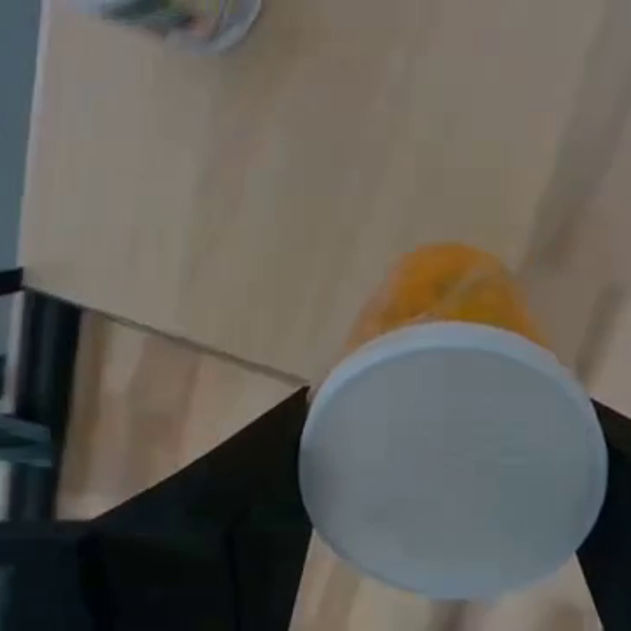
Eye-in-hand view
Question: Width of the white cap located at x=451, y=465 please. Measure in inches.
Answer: 1.7 in

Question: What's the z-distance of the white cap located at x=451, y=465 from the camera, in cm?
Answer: 8.0 cm

